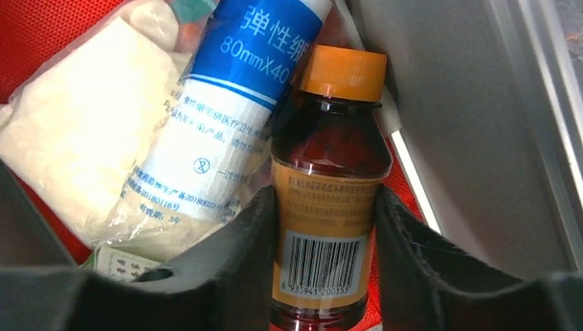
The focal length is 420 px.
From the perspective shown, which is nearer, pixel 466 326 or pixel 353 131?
pixel 466 326

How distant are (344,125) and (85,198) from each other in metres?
0.089

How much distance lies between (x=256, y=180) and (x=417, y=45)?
7.1 centimetres

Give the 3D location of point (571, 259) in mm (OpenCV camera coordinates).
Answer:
(54, 18, 75)

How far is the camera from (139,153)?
14.2 centimetres

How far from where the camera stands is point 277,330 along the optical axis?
0.189 meters

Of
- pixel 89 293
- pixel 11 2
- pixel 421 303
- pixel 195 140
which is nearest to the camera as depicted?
pixel 89 293

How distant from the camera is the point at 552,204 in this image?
73mm

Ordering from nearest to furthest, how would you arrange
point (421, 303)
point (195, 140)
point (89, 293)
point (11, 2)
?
1. point (89, 293)
2. point (421, 303)
3. point (195, 140)
4. point (11, 2)

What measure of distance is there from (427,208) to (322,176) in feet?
0.251

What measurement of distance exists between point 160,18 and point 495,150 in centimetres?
11.3

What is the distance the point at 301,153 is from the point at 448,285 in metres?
0.072

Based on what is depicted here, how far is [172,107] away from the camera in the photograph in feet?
0.425

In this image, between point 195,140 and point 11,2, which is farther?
point 11,2

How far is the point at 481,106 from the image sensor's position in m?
0.084

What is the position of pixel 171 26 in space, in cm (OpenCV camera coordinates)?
(-4.0, -4.7, 14.2)

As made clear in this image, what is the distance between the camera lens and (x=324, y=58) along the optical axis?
0.127 meters

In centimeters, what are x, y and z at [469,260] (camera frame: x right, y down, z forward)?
(3.5, 1.9, 8.0)

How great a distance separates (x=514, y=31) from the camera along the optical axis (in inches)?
2.39

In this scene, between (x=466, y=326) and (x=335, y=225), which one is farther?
(x=335, y=225)

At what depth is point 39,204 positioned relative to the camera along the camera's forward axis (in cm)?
17.5

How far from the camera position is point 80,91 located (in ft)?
0.453

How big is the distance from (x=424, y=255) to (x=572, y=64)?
0.146 feet
